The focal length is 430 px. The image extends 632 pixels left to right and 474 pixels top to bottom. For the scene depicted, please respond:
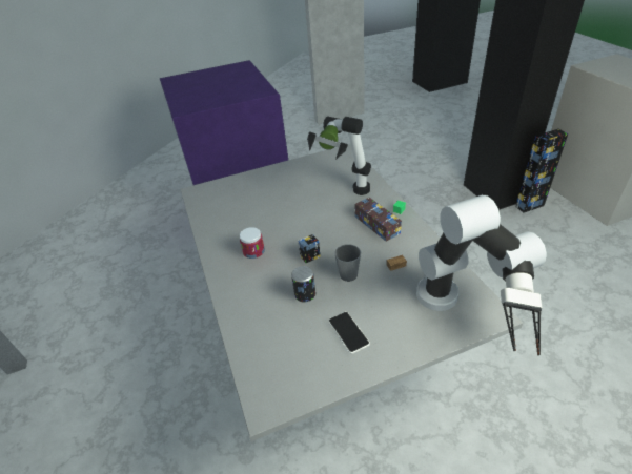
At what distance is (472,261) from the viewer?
252.1 cm

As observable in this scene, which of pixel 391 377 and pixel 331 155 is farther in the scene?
pixel 331 155

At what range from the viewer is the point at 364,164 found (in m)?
1.853

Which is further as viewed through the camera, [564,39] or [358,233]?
[564,39]

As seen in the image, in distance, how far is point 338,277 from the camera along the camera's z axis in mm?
1571

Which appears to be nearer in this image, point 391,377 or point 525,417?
point 391,377

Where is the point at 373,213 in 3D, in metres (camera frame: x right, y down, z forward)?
(0.230, -0.092, 1.725)

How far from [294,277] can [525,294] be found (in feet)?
2.262

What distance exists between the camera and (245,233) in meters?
1.653

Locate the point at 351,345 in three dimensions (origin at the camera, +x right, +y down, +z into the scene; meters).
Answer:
(0.110, 0.335, 1.338)

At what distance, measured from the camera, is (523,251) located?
116.6cm

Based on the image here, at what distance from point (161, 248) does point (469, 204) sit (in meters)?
2.208

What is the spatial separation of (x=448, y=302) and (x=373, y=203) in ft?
1.796

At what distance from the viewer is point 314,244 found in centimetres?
160.7

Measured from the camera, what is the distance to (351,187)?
1.997 metres

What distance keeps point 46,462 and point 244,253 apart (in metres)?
1.236

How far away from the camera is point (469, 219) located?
1100 millimetres
